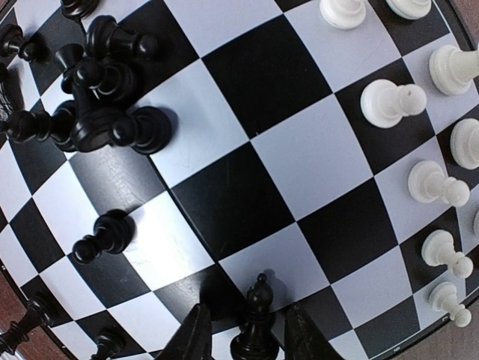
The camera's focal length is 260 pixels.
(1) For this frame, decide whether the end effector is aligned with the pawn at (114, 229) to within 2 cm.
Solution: No
